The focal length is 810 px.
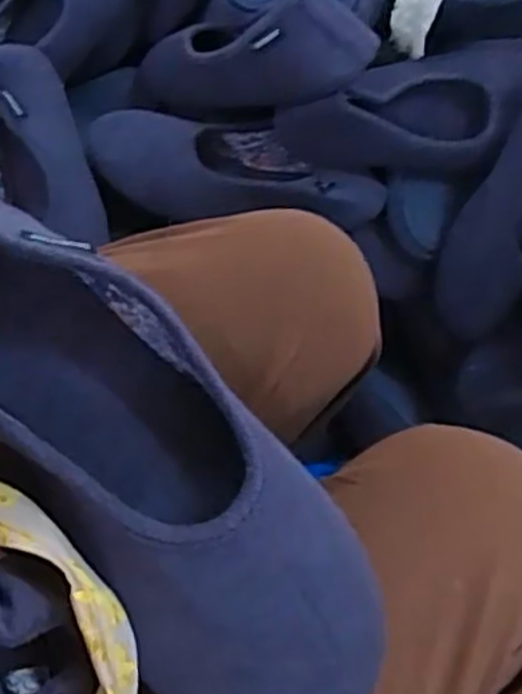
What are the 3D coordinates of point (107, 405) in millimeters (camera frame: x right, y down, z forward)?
(-65, 25, 334)

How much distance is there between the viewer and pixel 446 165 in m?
0.72

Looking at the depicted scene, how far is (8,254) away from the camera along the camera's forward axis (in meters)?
0.34

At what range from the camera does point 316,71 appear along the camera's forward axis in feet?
2.05

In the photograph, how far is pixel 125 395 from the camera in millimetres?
338

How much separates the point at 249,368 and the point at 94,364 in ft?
0.25

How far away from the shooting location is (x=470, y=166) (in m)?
0.72

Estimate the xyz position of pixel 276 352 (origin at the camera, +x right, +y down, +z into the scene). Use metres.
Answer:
(0.005, 0.003, 0.378)

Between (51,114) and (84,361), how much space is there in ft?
1.32

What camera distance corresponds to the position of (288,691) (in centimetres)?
29.3

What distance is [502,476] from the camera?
1.234 ft

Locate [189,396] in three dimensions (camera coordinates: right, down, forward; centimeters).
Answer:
(-3.2, 2.1, 34.4)

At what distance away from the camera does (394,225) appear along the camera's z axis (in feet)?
2.35

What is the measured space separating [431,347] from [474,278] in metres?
0.07

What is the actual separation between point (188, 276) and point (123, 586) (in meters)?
0.15

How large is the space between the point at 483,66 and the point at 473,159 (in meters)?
0.08

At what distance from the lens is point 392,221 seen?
714 millimetres

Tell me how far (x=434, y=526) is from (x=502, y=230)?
1.364ft
